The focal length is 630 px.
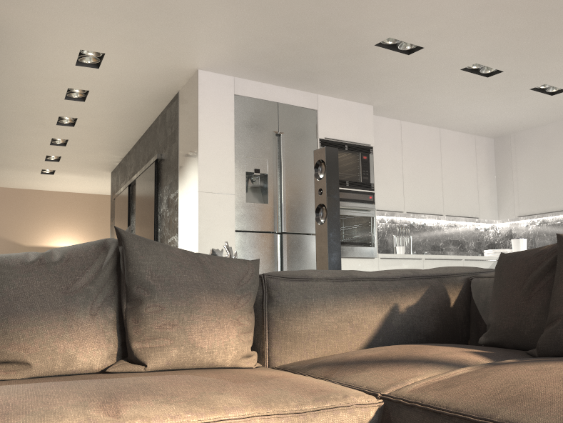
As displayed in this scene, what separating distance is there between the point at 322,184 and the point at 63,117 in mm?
4741

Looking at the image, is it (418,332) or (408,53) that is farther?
(408,53)

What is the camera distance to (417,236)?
7.24 m

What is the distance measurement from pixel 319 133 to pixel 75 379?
15.4 feet

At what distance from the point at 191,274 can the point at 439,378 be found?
729mm

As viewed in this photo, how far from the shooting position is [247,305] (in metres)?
1.83

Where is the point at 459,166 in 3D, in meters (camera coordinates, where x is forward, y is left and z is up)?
(7.28, -2.11, 0.53)

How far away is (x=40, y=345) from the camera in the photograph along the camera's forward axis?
1.55 m

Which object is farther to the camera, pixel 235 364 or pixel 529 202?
pixel 529 202

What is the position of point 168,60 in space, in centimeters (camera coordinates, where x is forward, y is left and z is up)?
(514, 89, 121)

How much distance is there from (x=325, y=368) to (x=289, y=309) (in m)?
0.33

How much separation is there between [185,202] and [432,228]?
127 inches

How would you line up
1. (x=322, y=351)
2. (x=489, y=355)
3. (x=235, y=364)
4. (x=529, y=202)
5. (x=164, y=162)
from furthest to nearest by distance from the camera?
(x=529, y=202) → (x=164, y=162) → (x=322, y=351) → (x=235, y=364) → (x=489, y=355)

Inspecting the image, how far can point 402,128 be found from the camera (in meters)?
6.85

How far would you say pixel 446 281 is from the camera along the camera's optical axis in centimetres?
231

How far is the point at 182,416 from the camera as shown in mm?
1182

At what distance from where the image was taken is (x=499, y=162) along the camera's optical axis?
758 cm

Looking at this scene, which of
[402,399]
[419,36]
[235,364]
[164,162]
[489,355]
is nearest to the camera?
[402,399]

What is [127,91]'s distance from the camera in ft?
19.4

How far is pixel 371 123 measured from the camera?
628cm

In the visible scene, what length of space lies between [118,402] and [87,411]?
0.24ft

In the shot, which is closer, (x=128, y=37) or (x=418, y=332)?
(x=418, y=332)

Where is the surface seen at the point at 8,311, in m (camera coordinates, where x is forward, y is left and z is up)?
(1.57, 0.65, -0.24)
